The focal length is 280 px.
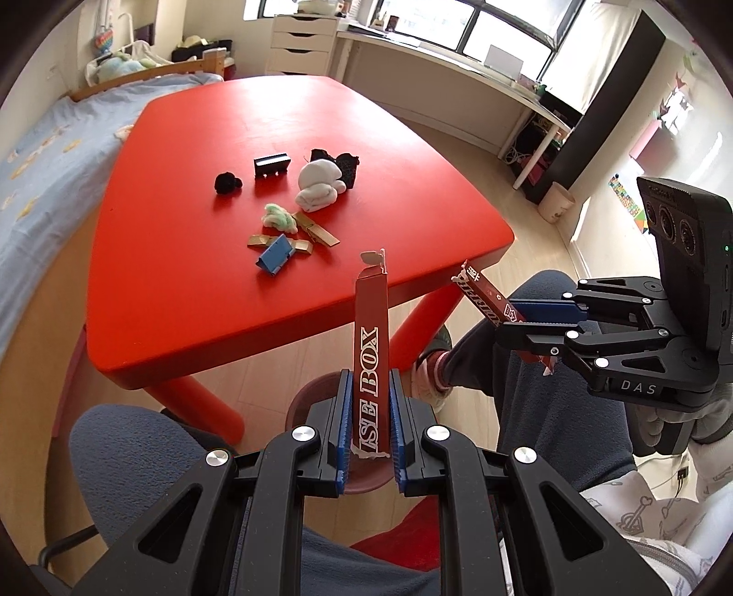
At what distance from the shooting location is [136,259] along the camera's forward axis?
193 millimetres

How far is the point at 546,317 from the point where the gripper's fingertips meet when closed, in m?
0.126

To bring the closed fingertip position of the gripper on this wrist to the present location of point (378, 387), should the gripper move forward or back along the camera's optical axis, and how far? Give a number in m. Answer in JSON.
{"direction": "back", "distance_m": 0.023}

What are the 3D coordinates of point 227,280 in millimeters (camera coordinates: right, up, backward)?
(-117, 25, -210)

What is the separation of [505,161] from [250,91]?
6.700 ft

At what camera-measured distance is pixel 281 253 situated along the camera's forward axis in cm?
22.3

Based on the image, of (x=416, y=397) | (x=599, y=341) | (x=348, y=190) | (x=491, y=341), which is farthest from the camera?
(x=416, y=397)

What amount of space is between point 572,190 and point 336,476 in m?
2.035

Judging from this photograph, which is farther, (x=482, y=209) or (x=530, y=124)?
(x=530, y=124)

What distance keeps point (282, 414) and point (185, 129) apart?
61.8cm

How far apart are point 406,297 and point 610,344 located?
200mm

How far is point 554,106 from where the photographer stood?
4.333 ft

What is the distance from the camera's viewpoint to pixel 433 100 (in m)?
1.586

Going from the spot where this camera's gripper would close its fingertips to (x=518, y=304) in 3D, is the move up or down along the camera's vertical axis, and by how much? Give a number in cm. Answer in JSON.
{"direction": "up", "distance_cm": 3.9}

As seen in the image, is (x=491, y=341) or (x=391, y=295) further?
(x=491, y=341)

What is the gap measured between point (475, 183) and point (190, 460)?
172.7 cm

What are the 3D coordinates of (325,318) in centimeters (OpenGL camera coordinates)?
(-3.7, -0.6, -23.5)

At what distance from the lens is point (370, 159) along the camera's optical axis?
1.179 feet

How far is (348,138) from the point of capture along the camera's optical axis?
38.4 cm

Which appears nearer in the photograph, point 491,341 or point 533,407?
point 533,407

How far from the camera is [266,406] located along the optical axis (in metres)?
0.596

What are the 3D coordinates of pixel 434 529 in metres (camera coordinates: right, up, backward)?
(0.079, -0.265, -0.260)

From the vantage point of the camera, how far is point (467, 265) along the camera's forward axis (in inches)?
6.41

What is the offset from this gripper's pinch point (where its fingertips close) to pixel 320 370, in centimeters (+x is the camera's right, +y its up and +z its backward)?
(-12.1, -11.2, -54.7)

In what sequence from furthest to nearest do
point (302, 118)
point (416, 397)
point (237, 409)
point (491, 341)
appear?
point (416, 397), point (237, 409), point (302, 118), point (491, 341)

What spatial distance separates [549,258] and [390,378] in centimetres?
154.6

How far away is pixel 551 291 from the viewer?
0.910 ft
